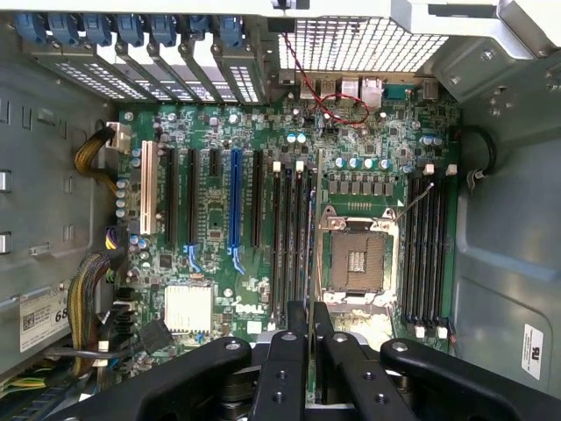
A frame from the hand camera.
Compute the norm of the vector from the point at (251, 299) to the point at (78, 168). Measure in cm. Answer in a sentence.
The estimated distance from the point at (78, 168) to the point at (251, 299) is 18.7 cm.
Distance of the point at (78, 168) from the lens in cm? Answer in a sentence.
Relative to the camera, the point at (78, 168) sits at a depth of 26.8 cm.
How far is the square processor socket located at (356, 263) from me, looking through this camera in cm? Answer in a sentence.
The square processor socket located at (356, 263) has a depth from the camera of 32.5 cm.
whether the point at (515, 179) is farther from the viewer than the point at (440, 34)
Yes
